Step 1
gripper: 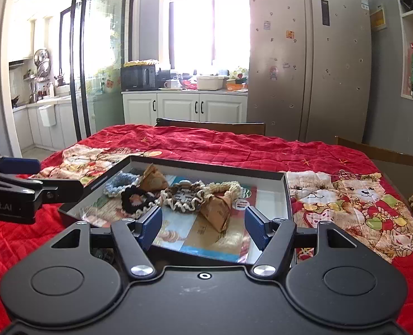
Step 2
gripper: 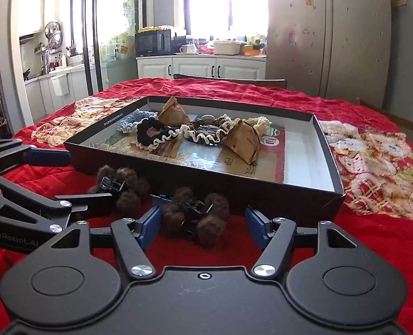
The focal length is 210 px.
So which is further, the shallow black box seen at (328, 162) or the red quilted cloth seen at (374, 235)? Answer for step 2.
the shallow black box
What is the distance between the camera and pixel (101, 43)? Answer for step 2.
1.58 metres
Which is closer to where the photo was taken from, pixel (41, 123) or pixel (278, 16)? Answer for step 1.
pixel (278, 16)
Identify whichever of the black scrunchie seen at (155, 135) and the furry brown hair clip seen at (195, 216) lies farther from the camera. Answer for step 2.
the black scrunchie
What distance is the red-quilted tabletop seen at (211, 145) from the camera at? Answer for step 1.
0.56 metres
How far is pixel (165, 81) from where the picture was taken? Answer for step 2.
0.63 metres
